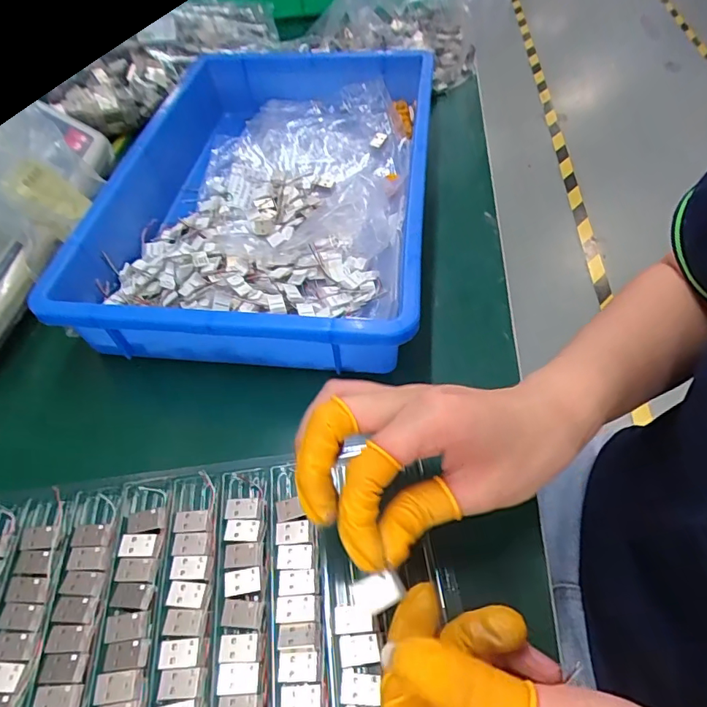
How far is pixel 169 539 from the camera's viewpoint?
27.0 cm

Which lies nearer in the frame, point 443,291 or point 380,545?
point 380,545

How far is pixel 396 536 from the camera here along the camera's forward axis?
207 mm

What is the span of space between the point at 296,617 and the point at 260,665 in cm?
2.5

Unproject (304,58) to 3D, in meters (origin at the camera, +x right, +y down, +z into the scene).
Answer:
(-0.050, -0.302, 0.506)

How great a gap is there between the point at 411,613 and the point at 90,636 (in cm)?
16.3

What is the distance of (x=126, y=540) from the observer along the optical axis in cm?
26.8

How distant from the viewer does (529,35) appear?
2.415m

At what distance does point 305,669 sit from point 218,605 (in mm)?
54

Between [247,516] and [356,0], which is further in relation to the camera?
[356,0]

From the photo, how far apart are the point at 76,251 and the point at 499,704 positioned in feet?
1.147

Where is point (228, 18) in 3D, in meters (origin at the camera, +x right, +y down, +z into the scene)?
(-0.158, -0.422, 0.621)

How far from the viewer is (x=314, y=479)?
210mm

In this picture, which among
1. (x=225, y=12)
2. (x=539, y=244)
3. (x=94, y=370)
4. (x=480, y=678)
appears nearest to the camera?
(x=480, y=678)

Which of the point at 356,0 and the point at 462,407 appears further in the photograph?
the point at 356,0

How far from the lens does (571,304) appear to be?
2.048 meters

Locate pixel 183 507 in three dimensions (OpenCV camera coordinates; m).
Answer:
(-0.096, 0.087, 0.279)

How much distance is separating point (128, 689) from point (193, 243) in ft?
0.997

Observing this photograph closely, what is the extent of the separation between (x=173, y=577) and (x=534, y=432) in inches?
7.69

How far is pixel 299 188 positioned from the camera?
1.442 feet

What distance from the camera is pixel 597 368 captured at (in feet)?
0.885

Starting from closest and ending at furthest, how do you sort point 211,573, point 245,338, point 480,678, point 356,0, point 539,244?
point 480,678, point 211,573, point 245,338, point 356,0, point 539,244

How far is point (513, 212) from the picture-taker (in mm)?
1698
